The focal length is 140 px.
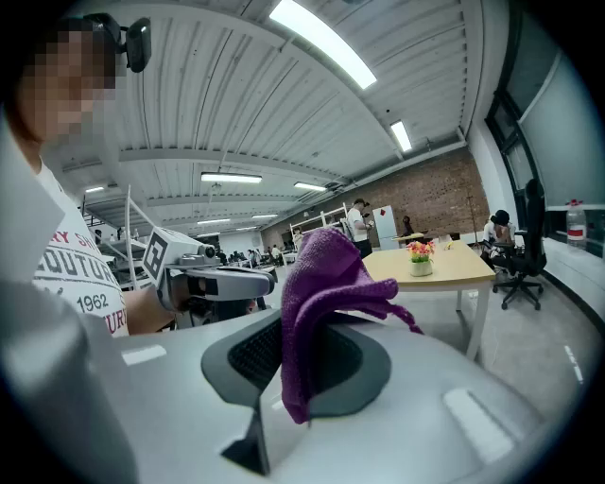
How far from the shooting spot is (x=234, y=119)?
161.6 centimetres

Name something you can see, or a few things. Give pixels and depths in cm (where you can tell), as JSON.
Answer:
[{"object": "flower pot", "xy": [423, 266], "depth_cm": 66.4}, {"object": "cloth", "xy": [320, 302]}]

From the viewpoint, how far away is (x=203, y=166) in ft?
8.095

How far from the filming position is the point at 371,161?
3730 millimetres

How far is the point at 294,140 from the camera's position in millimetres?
2439

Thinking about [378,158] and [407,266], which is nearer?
[407,266]

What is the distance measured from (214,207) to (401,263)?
525.0cm

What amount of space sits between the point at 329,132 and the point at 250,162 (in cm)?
165.9

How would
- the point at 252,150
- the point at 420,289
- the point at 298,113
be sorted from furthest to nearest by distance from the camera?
the point at 252,150
the point at 298,113
the point at 420,289

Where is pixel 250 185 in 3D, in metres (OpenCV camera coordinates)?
(-1.391, -1.618, 3.960)

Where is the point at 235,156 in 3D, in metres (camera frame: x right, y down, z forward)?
(-1.207, -1.633, 2.417)

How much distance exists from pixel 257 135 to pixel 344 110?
59.72 inches

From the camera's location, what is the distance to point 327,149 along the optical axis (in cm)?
293.3

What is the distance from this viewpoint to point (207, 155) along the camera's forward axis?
205.4 cm

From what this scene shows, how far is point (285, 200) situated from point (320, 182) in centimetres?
146.4

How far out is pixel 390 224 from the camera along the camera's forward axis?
11.710 feet

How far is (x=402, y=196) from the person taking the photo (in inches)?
147.22

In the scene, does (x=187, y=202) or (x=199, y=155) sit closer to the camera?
(x=199, y=155)
